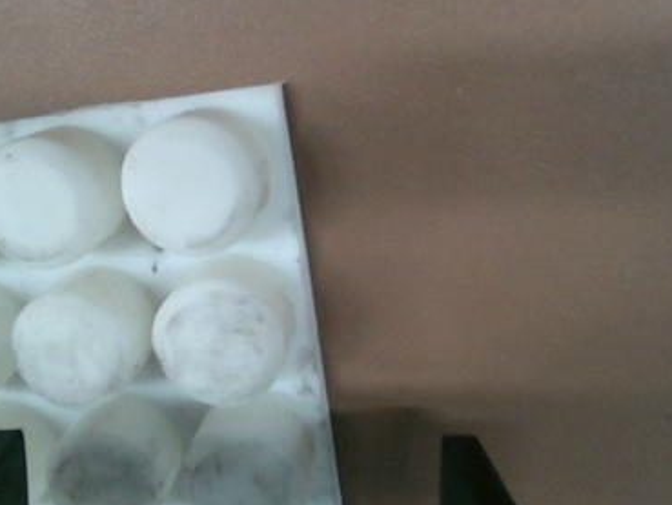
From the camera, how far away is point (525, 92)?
14.0cm

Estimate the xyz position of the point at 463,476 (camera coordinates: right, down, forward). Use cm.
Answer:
(2.3, 4.1, 13.6)

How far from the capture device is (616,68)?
0.136 meters

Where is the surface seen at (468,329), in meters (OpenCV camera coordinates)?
(0.029, 0.016, 0.157)

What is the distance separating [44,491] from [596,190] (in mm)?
146

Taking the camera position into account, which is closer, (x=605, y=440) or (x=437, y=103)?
(x=437, y=103)

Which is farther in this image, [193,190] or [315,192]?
[315,192]

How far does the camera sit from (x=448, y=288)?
0.508ft

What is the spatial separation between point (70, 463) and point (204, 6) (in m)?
0.104

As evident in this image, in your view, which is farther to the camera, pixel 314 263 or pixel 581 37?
pixel 314 263

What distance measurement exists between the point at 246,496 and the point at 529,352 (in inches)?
2.67

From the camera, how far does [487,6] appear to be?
135 mm

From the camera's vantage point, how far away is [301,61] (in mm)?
142

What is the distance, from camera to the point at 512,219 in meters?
0.148

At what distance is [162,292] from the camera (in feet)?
0.526

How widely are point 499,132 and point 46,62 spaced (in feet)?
0.322

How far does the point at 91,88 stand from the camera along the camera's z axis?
0.149 metres

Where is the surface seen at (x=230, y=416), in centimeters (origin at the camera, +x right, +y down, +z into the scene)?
(-2.4, 3.6, 15.9)

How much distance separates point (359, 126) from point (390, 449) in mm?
76

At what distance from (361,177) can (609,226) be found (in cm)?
5.1

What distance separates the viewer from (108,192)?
0.465 ft
